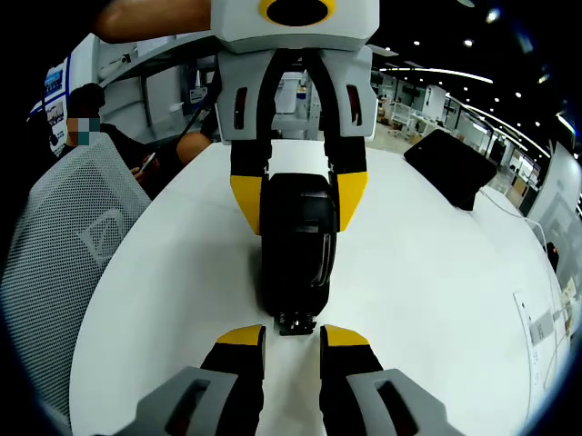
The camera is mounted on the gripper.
[INFO] farther item, the tape measure located at <296, 246> vs the point at <374, 236>: point at <374, 236>
[INFO] the point at <182, 302> range from camera (meters): 0.142
[INFO] farther-by the point at <370, 222> vs the point at <214, 253> (meters): 0.047
[INFO] farther target (the point at <183, 354>, the point at <285, 162>): point at <285, 162>
[INFO] camera range to the point at <215, 310> (meters): 0.141
[INFO] line length the point at <215, 310> to the tape measure located at <296, 246> (meters): 0.098
